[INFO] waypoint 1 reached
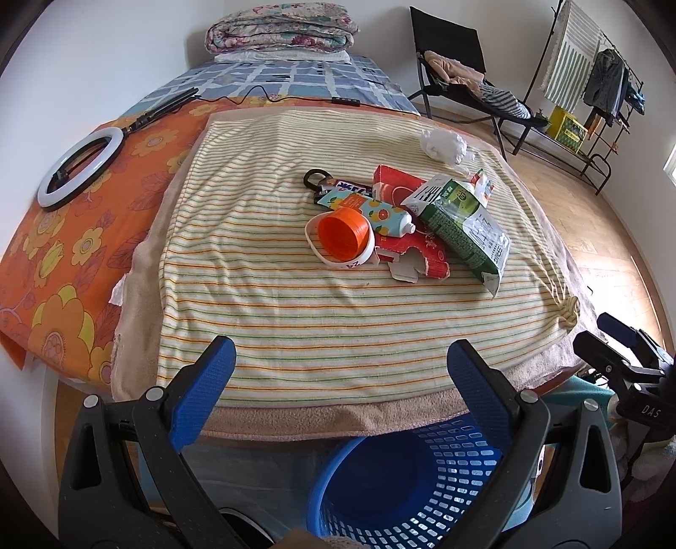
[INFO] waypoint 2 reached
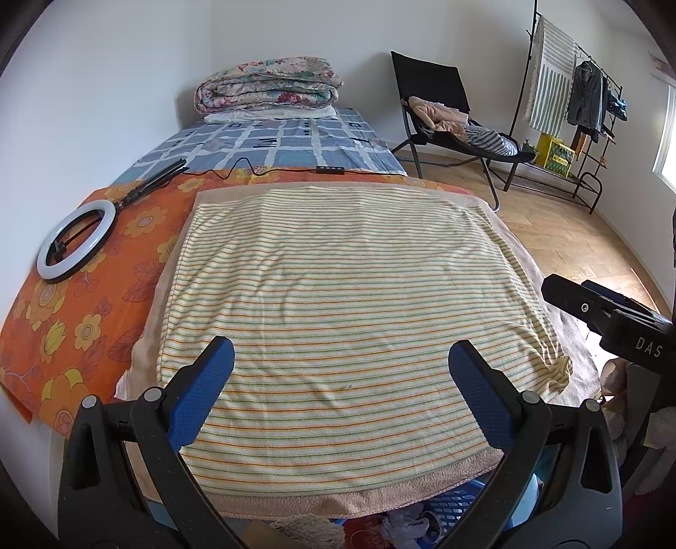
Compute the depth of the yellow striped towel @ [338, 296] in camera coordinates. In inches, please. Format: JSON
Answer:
{"value_in": 12.5}
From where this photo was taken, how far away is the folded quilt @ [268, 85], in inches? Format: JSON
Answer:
{"value_in": 39.9}
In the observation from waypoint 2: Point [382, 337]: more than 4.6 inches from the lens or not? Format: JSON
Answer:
{"value": true}
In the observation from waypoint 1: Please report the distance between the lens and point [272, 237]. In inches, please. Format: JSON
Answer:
{"value_in": 10.1}
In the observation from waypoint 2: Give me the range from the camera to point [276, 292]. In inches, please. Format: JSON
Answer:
{"value_in": 12.2}
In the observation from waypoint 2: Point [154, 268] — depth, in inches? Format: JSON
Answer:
{"value_in": 13.1}
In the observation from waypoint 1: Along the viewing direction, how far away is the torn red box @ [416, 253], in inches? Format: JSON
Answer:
{"value_in": 9.9}
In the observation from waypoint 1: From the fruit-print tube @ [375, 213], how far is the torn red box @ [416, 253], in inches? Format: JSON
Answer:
{"value_in": 2.3}
